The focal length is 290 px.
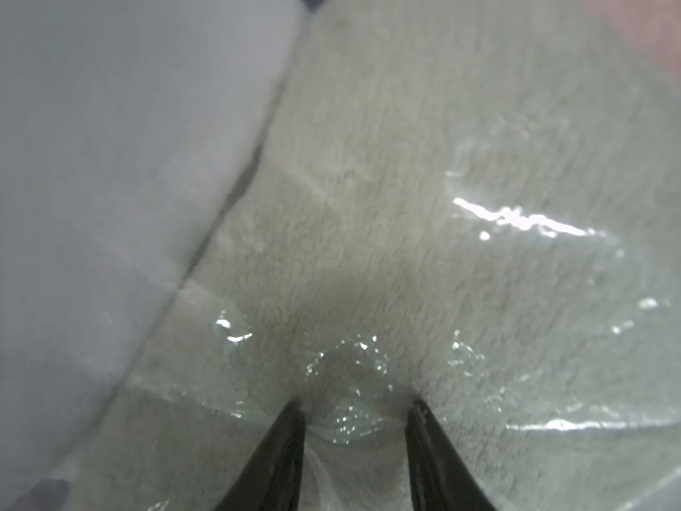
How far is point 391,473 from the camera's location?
0.105 meters

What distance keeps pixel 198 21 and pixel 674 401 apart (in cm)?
19.2

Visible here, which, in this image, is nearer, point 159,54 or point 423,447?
point 423,447

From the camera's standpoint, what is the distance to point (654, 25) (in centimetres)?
7.5

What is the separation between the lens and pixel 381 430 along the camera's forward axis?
104 mm

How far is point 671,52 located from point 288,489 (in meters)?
0.155

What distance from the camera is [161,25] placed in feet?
0.351

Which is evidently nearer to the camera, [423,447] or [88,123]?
[423,447]

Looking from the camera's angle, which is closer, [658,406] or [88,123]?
[658,406]

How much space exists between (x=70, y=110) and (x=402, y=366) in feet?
0.495

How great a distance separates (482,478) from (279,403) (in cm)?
7.9

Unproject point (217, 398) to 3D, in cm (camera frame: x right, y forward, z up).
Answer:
(-4.5, 10.9, -5.0)

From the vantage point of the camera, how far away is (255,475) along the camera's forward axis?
66mm

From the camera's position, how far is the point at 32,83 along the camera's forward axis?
111 millimetres

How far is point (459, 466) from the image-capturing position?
6.5 cm

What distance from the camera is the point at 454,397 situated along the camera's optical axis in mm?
98

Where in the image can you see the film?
[499,177]

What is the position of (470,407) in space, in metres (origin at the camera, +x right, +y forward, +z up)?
(0.046, 0.098, -0.050)
